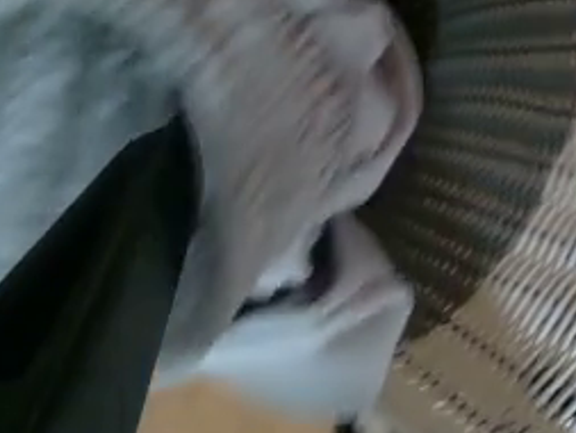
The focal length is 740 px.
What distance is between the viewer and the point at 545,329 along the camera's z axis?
40.0cm

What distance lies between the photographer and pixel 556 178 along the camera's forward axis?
17.14 inches

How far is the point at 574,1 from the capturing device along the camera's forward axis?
439 mm

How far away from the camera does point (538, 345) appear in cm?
39.8

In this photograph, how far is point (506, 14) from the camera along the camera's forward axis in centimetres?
49.1

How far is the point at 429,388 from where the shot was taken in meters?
0.419

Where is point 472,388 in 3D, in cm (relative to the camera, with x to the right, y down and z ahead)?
(10.3, 9.6, 40.6)

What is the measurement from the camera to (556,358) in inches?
15.09

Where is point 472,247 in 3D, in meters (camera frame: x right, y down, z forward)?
(0.120, 0.020, 0.471)

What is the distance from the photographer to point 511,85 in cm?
48.5

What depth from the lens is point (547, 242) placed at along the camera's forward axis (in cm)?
42.6

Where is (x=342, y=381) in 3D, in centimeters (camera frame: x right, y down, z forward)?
(1.8, 5.2, 23.6)
